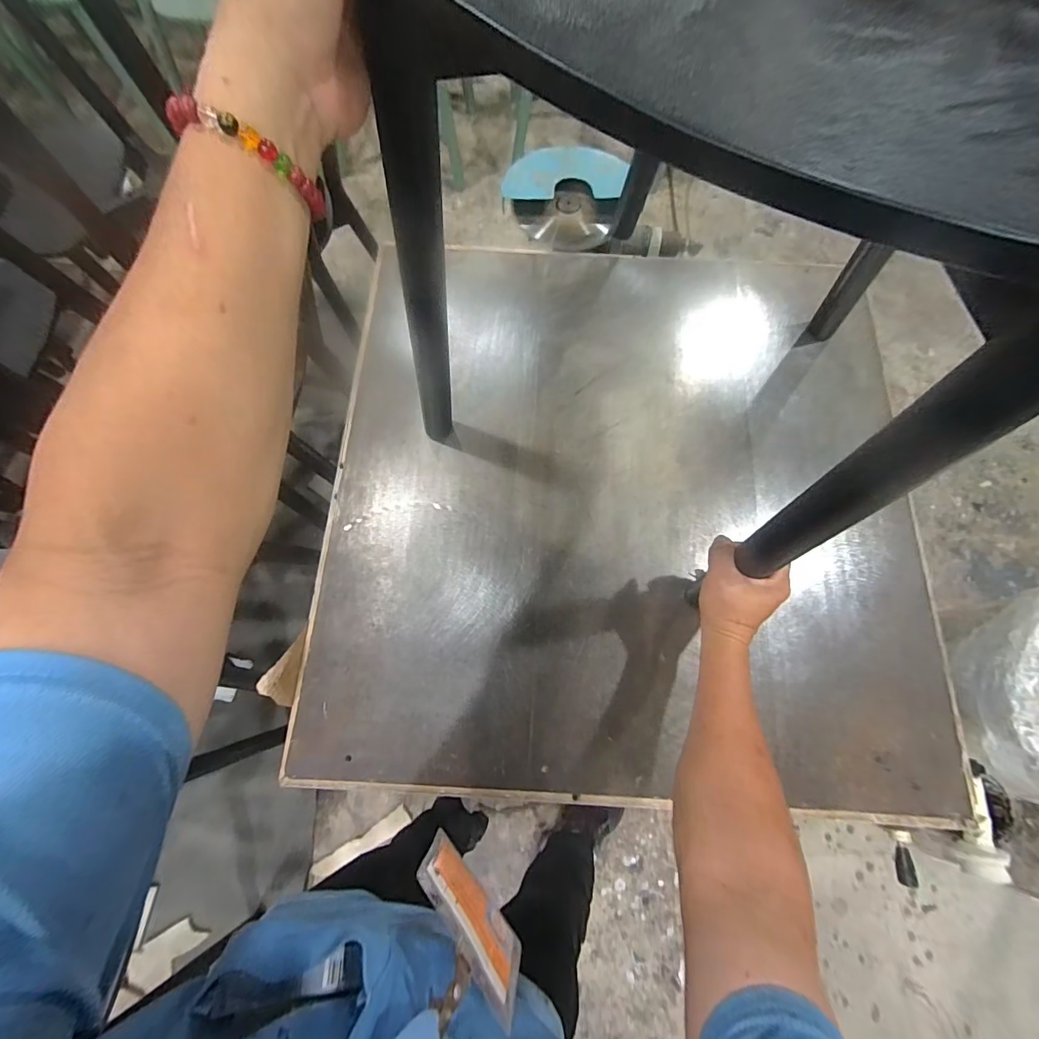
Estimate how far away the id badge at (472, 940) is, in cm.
30.4
